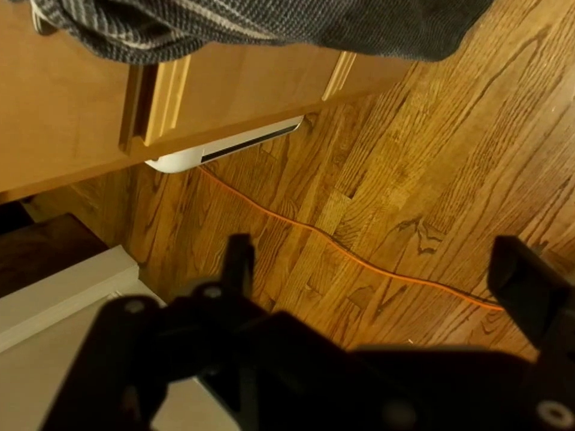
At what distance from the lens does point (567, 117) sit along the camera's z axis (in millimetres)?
795

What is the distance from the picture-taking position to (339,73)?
0.55 meters

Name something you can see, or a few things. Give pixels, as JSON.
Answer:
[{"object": "orange cord", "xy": [347, 252]}]

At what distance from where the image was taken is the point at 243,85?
399 mm

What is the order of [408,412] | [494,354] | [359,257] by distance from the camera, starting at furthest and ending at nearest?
1. [359,257]
2. [494,354]
3. [408,412]

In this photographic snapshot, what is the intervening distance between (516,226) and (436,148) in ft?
0.75

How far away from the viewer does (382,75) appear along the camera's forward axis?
0.70 metres

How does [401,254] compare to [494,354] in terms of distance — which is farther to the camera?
[401,254]

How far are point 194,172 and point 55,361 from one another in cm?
74.0

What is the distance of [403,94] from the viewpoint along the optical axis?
94.1cm

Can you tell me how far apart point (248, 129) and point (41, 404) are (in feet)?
3.97

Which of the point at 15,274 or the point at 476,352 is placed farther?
the point at 15,274

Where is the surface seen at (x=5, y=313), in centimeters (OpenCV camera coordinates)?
(-87.5, 30.6, 137.1)

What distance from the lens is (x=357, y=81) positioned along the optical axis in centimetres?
62.9

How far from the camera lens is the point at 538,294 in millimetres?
129

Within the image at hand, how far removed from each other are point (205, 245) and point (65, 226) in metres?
0.75

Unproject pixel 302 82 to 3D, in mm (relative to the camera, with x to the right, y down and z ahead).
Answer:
(17, -148, 488)

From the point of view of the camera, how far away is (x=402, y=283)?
3.605 feet
